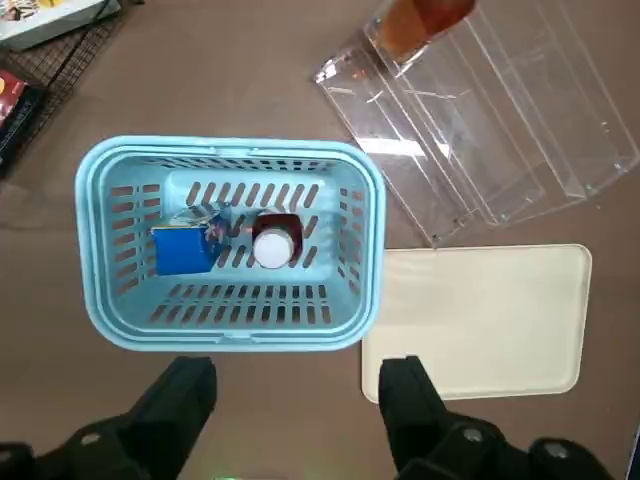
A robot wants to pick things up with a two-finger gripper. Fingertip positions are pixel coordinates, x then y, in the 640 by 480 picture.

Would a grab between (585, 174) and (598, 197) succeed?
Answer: Yes

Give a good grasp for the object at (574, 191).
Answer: [[579, 175], [600, 200]]

